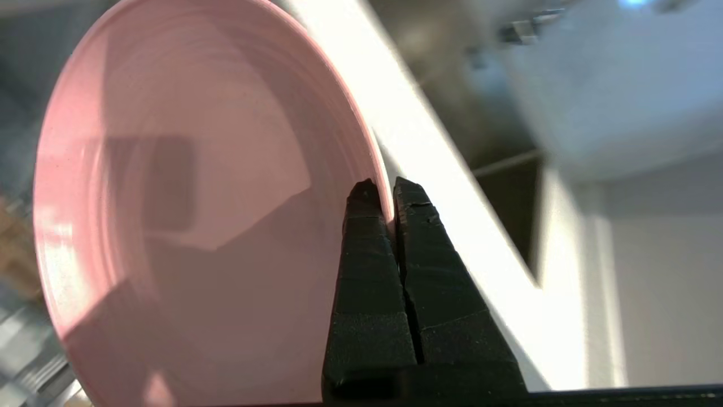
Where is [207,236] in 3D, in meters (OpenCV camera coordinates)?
(-0.070, 0.013, 0.165)

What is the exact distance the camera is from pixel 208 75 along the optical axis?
151mm

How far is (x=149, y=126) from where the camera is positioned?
0.550 ft

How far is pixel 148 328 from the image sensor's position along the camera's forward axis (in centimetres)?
17.3

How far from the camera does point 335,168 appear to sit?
13.7 cm

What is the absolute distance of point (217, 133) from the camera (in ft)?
0.52

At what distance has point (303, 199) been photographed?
0.478 ft

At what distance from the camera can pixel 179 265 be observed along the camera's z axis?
17.2 centimetres

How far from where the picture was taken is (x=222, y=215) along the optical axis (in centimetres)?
16.1

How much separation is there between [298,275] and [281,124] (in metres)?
0.06

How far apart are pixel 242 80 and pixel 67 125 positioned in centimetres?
8.9

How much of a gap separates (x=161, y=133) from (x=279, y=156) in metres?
0.06

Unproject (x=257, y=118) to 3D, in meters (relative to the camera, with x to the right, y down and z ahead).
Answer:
(-0.042, -0.036, 0.149)

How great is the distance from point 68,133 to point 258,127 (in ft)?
0.31

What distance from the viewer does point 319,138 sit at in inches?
5.40

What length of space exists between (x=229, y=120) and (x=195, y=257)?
0.07m

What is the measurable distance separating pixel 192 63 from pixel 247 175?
51 millimetres

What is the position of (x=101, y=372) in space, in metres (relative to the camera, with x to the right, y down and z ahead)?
(-0.115, 0.072, 0.161)
